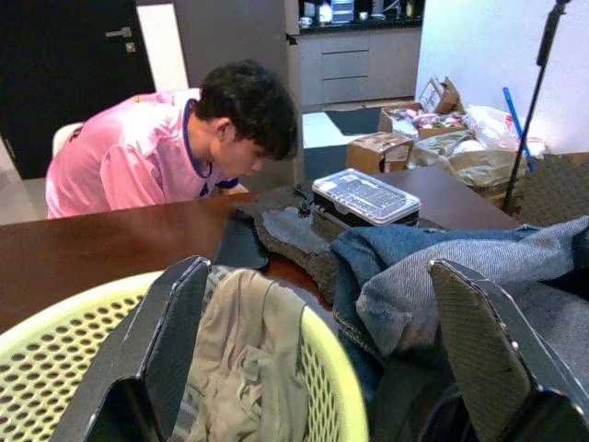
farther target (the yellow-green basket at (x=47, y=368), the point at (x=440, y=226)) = point at (x=440, y=226)
